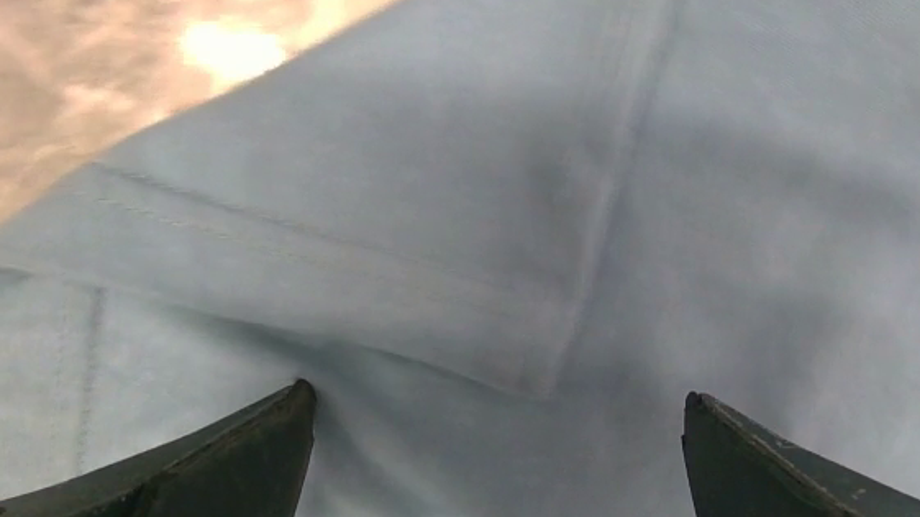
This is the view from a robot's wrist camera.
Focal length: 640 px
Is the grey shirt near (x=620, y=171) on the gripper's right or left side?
right
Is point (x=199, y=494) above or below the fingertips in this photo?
below
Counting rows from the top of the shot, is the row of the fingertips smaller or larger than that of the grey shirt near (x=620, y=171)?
larger
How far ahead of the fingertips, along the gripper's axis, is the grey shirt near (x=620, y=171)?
4.0 centimetres
